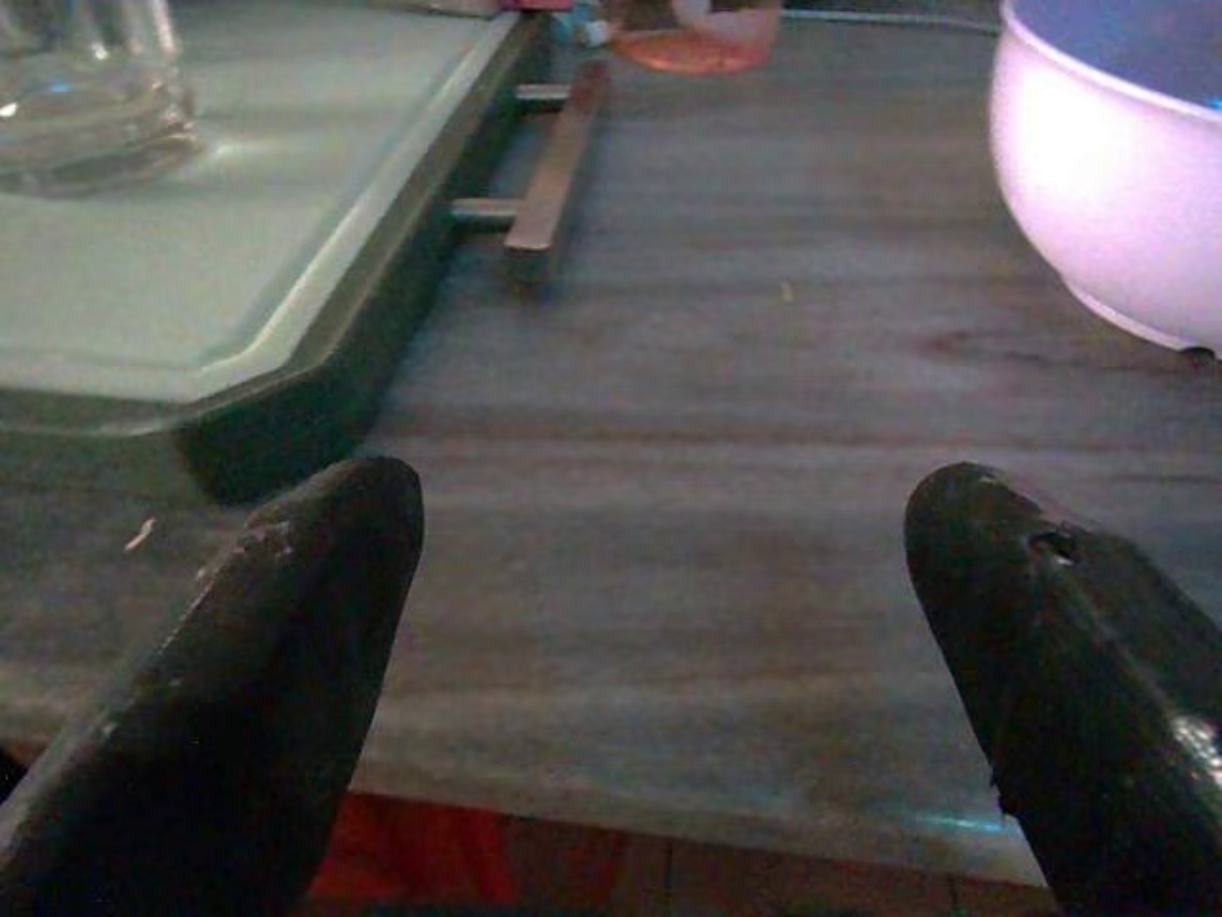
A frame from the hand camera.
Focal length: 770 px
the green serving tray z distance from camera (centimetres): 15.7
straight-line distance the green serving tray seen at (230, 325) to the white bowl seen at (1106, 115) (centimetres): 18.1
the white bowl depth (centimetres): 15.1
